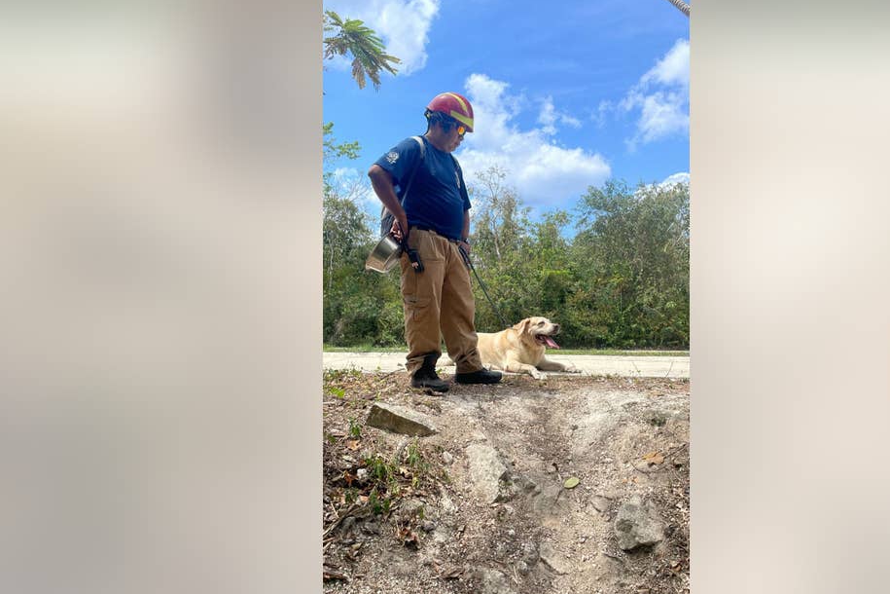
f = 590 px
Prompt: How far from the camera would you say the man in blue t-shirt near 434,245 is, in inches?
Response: 129.6 inches

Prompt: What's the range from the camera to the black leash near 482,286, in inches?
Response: 160.3 inches

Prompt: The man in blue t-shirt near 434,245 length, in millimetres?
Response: 1611 millimetres

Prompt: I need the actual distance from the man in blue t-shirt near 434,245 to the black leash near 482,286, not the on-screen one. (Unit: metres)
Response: 0.841 metres

